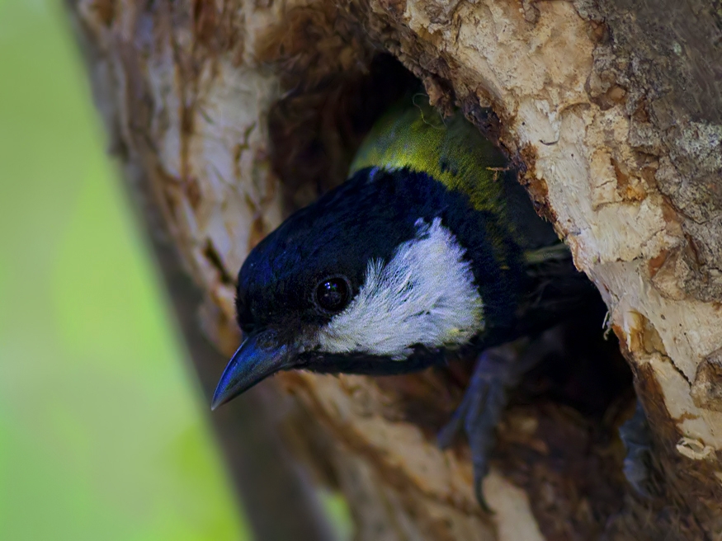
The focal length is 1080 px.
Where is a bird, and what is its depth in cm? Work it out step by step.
Pixel: (409, 271)
Edges: (238, 321), (554, 232)
Apparent size = sqrt((554 - 238)^2 + (321 - 232)^2) = 328 px
Actual size: about 3.4 cm
Distance from the camera = focal length * actual size / apparent size = 1080 * 3.4 / 328 = 11.2 cm
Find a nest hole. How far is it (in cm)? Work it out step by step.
Pixel: (431, 397)
Edges: (299, 83), (619, 509)
Apparent size = sqrt((619 - 299)^2 + (509 - 83)^2) = 533 px
Actual size: about 6.4 cm
Distance from the camera = focal length * actual size / apparent size = 1080 * 6.4 / 533 = 13.0 cm
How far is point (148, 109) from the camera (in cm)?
13.5
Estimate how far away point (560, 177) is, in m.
0.096
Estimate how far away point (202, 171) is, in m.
0.131
